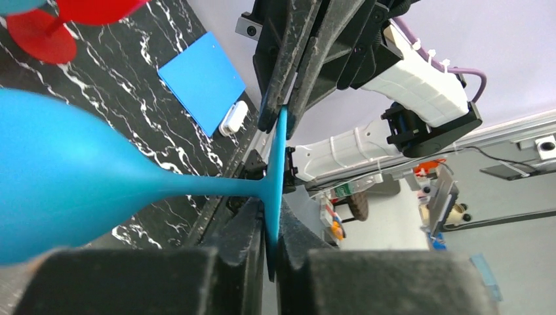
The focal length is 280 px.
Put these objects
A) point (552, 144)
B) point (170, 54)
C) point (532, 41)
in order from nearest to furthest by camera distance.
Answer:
1. point (170, 54)
2. point (532, 41)
3. point (552, 144)

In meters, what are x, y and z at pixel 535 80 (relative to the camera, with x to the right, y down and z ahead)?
(0.619, -0.188, 0.660)

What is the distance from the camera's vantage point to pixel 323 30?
0.114m

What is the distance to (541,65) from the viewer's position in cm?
63.9

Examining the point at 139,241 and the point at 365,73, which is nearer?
the point at 365,73

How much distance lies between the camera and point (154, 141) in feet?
1.543

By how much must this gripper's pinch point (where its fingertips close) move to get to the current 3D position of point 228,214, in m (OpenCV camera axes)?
(-0.089, 0.093, 0.435)

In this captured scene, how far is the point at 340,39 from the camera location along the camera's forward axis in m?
0.153

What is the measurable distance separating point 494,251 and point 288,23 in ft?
9.615

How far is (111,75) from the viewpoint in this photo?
0.435 meters

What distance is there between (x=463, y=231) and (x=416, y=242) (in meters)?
0.410

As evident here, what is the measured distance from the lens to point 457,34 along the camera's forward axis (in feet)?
2.085

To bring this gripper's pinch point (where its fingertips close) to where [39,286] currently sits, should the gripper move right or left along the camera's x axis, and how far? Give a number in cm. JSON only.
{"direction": "left", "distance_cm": 2.3}

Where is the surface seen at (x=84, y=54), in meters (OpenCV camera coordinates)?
(-0.274, -0.154, 0.406)

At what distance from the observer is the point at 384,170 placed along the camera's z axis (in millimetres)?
877

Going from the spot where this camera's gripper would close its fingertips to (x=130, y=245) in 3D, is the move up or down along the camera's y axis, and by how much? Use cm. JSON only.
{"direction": "down", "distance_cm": 9.8}

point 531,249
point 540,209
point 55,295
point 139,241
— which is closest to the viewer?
point 55,295

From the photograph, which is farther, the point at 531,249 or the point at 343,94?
the point at 531,249

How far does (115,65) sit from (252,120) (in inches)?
15.11

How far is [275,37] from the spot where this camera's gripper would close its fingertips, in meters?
0.086

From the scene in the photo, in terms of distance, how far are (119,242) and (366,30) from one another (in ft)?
1.251

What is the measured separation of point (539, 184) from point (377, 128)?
9.589 ft

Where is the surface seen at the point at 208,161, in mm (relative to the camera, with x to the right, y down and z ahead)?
(-130, 3, 572)

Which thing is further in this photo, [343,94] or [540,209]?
[540,209]

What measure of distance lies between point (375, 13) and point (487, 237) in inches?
115.60

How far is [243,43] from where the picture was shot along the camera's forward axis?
29.53 inches

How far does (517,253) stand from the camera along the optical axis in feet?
7.213
